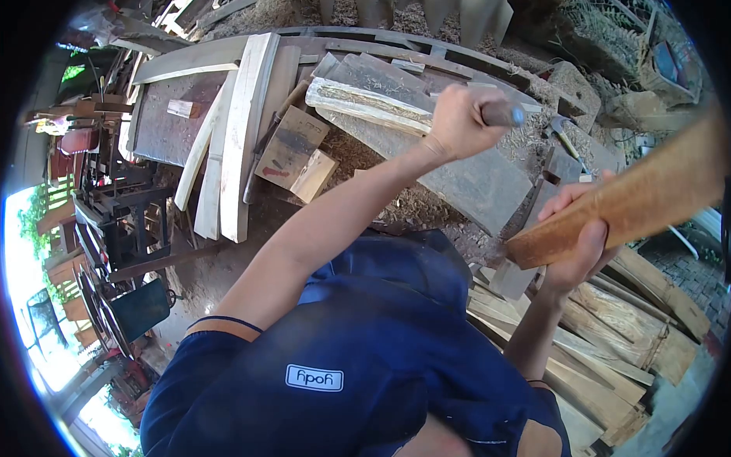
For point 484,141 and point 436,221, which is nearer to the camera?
point 484,141

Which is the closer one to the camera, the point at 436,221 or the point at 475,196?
the point at 475,196

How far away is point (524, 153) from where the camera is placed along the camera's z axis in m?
0.495

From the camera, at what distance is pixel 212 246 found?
1486mm

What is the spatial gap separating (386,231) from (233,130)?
50.5cm

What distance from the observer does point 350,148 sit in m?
0.575

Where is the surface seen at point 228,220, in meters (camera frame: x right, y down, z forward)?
(-0.419, -0.023, 0.648)

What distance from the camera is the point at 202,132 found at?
0.613 meters

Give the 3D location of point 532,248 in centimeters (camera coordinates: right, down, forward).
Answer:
(16.5, 2.0, 19.5)

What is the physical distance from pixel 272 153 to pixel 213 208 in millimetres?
295

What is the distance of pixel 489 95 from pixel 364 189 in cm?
16.7

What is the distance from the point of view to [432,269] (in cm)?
35.4

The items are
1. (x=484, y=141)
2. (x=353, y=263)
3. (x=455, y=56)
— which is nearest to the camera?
(x=484, y=141)

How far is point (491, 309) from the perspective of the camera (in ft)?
3.454

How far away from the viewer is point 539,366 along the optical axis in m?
0.228

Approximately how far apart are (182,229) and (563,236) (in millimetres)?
2018

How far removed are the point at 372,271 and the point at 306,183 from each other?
335mm

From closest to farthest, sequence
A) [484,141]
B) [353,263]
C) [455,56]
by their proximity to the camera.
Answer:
[484,141], [353,263], [455,56]

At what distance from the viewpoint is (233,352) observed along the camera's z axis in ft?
0.427

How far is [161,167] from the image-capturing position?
56.37 inches

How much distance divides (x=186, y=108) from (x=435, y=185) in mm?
828

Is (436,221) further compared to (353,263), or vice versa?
(436,221)

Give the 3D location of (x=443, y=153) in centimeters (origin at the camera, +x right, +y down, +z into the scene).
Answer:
(8.5, -8.3, 24.5)
